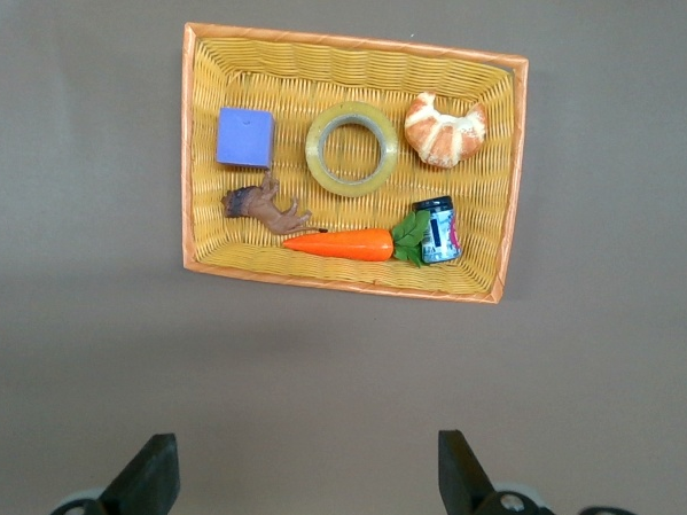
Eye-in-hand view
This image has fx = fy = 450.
Operator: In this wrist-cam shot, is the tape on the left or the right side of the fingers? Use a full sentence.
Robot: In this image, the tape sits on the gripper's right.
Operator: how far till the fingertips are even with the tape
Use a full sentence.
Robot: The fingertips would draw level with the tape after a forward move of 41.9 cm.
Operator: Should the gripper go up or down in the onboard camera view so it's aimed squarely at the tape? Use a full sentence.
Robot: Pointing the TCP at the tape means moving it in the image up.
